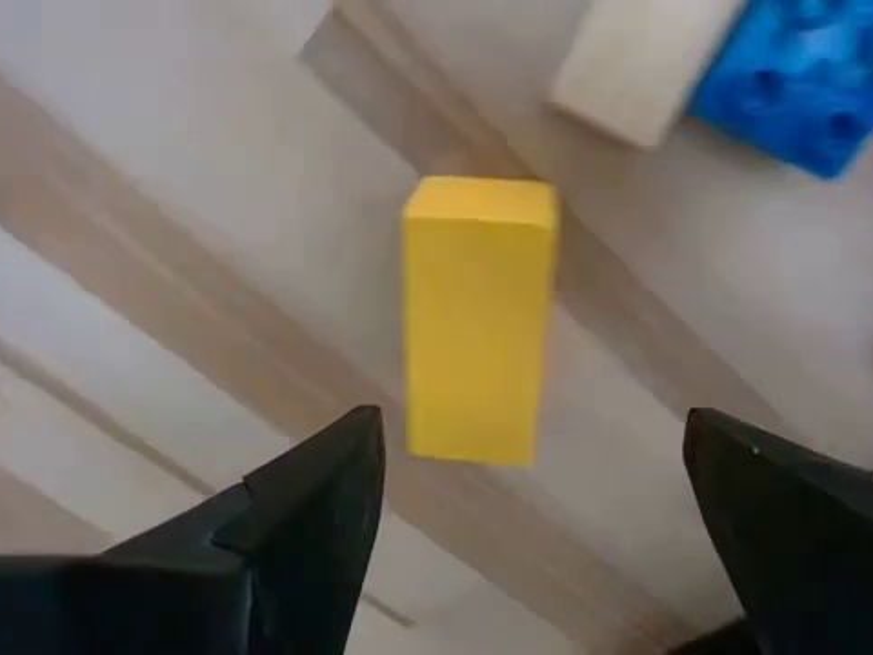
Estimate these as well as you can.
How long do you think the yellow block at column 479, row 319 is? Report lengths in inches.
2.6 in
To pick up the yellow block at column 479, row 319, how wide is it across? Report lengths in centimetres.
3.1 cm
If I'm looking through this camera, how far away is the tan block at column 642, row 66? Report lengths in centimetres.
11.1 cm
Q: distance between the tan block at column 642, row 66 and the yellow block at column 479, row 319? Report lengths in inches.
2.3 in
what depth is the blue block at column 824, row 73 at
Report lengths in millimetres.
103 mm
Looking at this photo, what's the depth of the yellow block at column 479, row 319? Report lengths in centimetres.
12.5 cm
